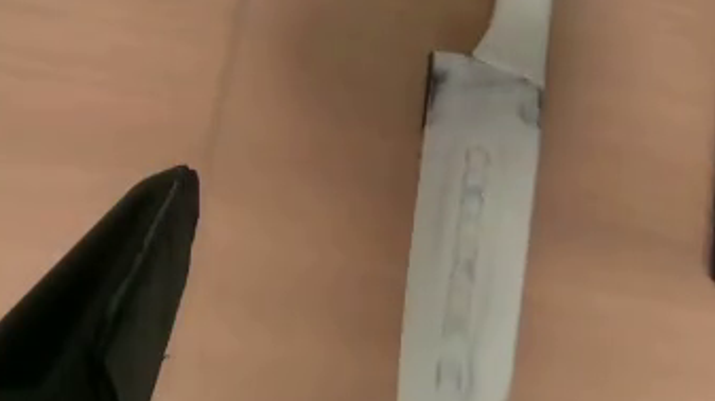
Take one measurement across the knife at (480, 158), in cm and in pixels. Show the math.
Real span ≈ 4.5 cm
Edge pixels: (422, 151), (536, 165)
Apparent span = √((536 - 422)² + (165 - 151)²) = 115 px
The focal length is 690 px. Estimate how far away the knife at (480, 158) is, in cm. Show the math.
Distance = focal length · real span / apparent span = 690 · 4.5 / 115 = 27.0 cm
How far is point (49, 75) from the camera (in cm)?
28.8
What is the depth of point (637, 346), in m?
0.271
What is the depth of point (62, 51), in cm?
29.1
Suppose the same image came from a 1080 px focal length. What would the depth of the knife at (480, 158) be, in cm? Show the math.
Distance = focal length · real span / apparent span = 1080 · 4.5 / 115 = 42.3 cm
